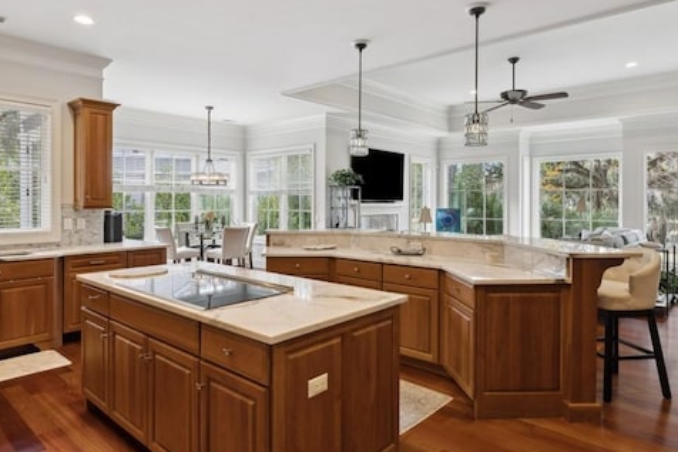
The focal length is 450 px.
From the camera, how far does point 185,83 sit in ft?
18.6

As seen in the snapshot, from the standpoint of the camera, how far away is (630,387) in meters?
3.49

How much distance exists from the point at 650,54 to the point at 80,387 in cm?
691

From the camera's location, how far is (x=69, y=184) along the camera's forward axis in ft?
14.8

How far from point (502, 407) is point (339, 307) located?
1.58 meters

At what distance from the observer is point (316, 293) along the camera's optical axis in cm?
236

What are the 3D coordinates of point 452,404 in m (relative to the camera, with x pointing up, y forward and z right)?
(-1.19, 3.15, 0.76)

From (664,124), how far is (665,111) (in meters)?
1.16

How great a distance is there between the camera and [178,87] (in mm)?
5870

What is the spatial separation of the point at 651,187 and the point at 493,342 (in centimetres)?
678

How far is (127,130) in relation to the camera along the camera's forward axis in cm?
717

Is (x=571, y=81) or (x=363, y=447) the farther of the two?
(x=571, y=81)

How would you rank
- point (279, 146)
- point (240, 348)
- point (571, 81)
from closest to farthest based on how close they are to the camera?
point (240, 348) < point (571, 81) < point (279, 146)

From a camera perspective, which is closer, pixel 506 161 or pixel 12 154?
pixel 12 154

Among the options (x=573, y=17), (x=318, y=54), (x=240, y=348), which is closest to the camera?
(x=240, y=348)

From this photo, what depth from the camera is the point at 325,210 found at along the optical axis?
758cm

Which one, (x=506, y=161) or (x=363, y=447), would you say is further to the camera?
(x=506, y=161)

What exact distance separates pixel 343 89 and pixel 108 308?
5058mm

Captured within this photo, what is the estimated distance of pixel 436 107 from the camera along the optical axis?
8.41 meters

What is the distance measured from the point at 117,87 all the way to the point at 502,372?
568 centimetres

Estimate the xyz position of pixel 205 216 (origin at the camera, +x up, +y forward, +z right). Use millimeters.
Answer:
(180, 7661, -2311)

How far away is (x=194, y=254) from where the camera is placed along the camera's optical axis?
6.98 m

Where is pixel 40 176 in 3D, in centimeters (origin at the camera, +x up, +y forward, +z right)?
(50, 436, -301)
